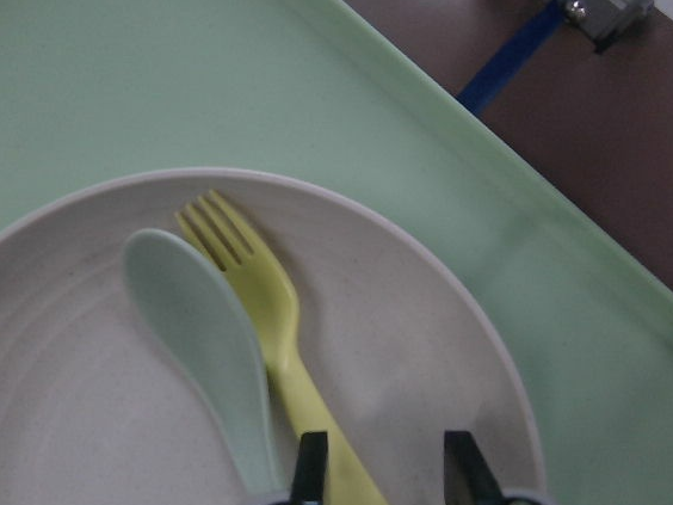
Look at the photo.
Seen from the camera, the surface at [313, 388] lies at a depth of 18.1 centimeters.
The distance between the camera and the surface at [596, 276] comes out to 20.2 centimeters.
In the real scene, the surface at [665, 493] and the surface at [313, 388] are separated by 13.2 centimeters, point to point.
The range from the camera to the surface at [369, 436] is 18.9 centimeters.
